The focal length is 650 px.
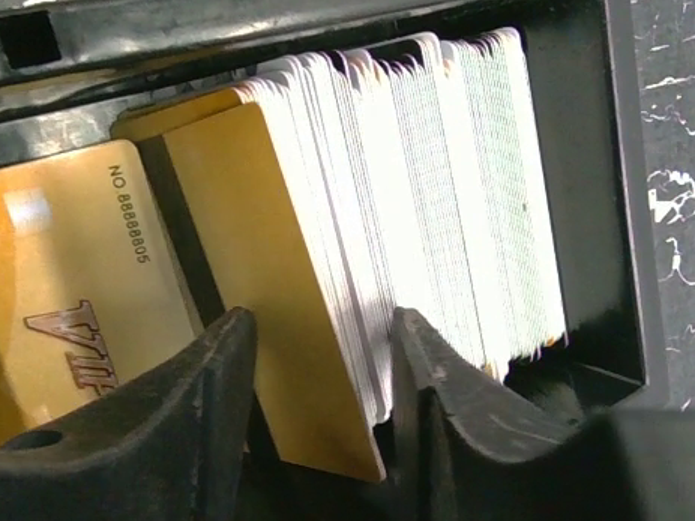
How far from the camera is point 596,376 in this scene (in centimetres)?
17.8

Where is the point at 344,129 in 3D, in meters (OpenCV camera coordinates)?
(-0.001, -0.028, 0.137)

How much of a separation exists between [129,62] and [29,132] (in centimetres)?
7.1

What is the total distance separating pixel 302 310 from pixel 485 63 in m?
0.074

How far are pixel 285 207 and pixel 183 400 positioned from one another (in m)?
0.054

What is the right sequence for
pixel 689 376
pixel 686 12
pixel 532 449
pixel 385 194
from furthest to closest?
pixel 689 376 → pixel 686 12 → pixel 385 194 → pixel 532 449

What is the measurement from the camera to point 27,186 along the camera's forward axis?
13.9 cm

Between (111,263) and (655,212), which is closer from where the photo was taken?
(111,263)

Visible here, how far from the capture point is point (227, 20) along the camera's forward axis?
0.103 meters

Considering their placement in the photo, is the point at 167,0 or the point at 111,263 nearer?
the point at 167,0

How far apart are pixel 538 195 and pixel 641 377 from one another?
56 millimetres

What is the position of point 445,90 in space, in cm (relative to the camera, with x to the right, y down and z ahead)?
(2.3, -3.9, 15.0)

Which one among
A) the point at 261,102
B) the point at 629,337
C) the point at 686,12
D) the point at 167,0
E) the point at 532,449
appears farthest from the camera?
the point at 686,12

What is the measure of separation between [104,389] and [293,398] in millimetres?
44

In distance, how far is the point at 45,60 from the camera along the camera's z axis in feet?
0.295

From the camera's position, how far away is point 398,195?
147mm

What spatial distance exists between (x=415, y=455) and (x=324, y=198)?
59mm

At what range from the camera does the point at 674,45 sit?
27.2 cm

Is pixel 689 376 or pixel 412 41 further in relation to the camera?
pixel 689 376

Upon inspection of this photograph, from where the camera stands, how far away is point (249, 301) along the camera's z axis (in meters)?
0.152

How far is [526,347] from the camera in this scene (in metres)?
0.172

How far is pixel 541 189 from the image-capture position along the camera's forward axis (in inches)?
6.60

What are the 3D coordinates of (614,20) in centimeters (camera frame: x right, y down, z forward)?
(6.3, -5.7, 15.1)
